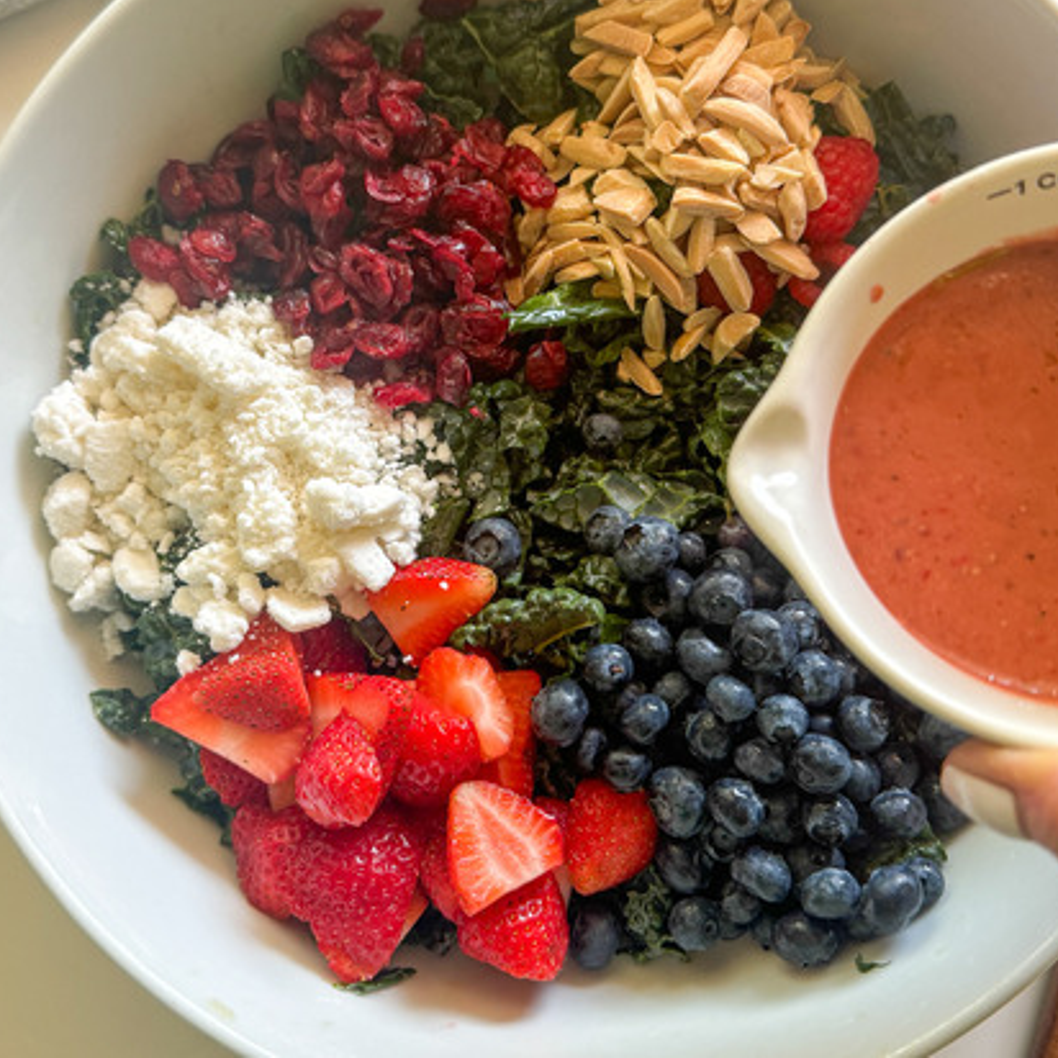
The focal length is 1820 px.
how wide would u say the strawberry slice with white core located at (x=496, y=843) is
~0.9 inches
What's the depth of the strawberry slice with white core located at (x=496, y=843) in this frame?
~13.8 inches
Determine the distance from the strawberry slice with white core located at (x=496, y=843) to the sliced strawberry located at (x=358, y=892).
~1.1 inches
